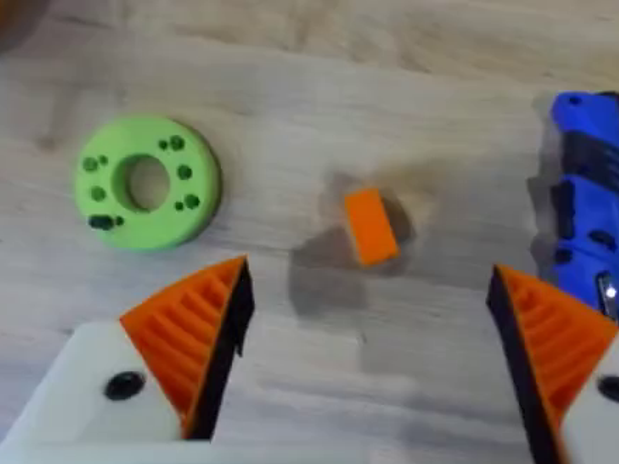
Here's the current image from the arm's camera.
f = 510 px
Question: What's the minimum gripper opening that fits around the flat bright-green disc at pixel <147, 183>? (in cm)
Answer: 9.2

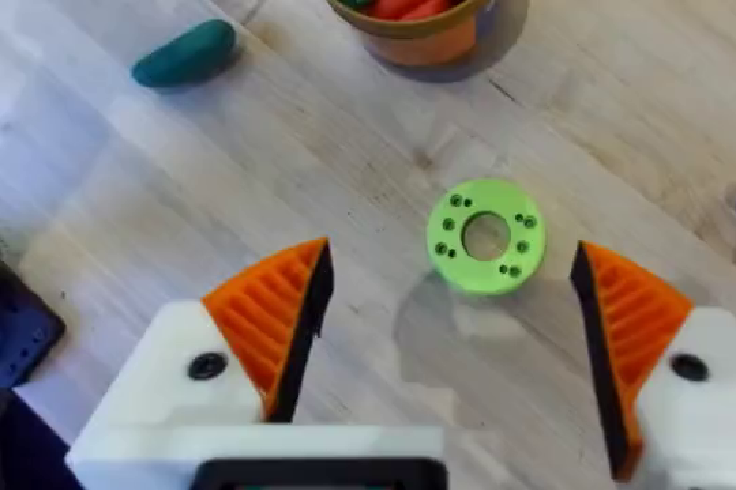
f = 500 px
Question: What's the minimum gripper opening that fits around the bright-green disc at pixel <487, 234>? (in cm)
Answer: 8.7

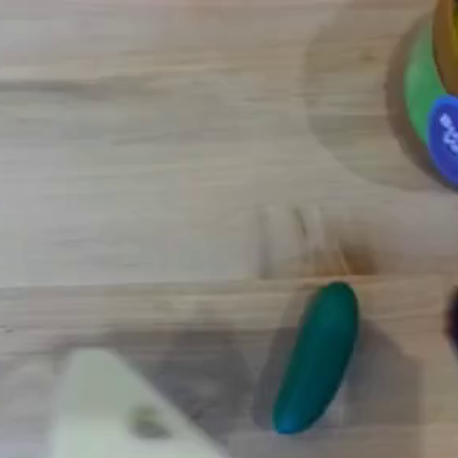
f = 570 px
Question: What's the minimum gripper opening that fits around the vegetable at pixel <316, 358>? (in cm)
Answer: 2.9

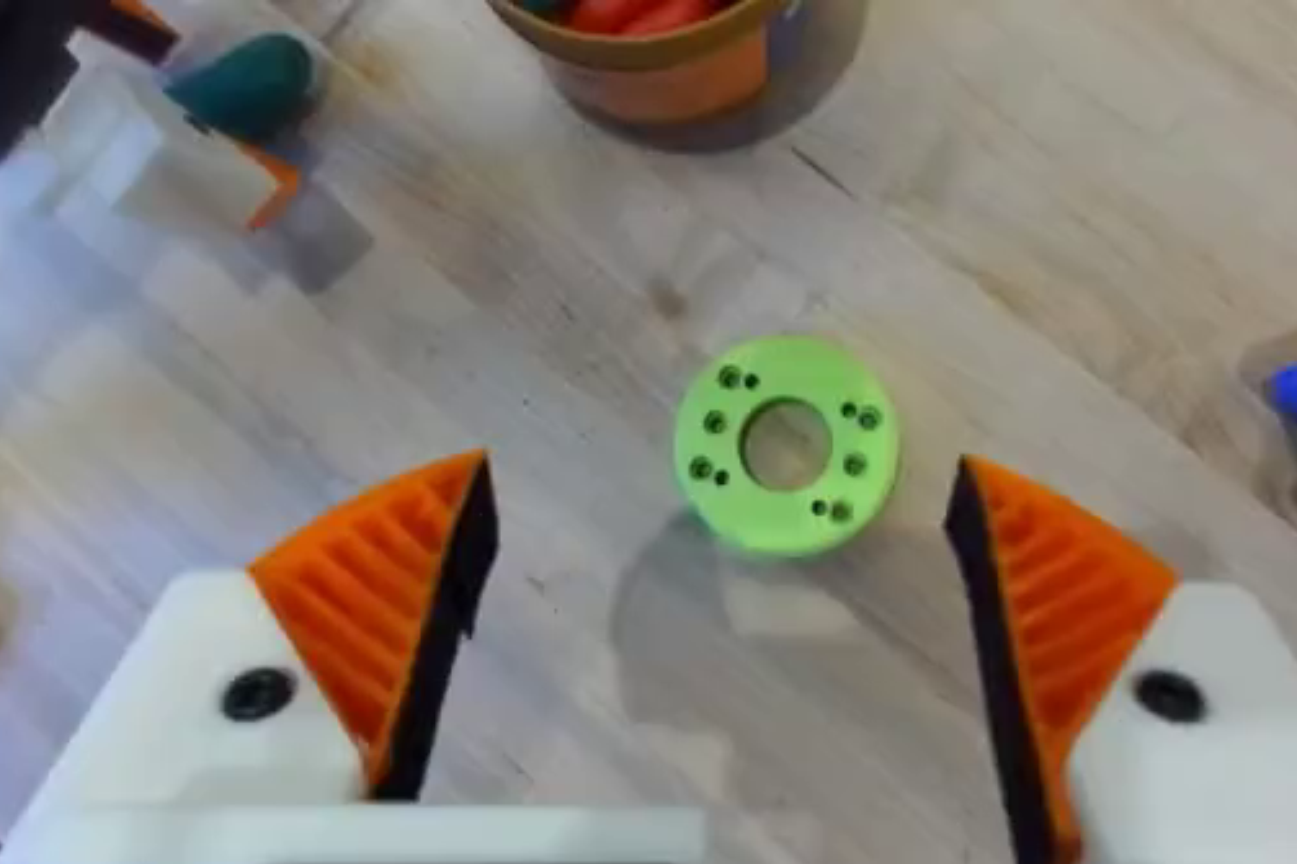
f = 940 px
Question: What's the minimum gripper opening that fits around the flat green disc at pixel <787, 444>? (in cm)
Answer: 8.7

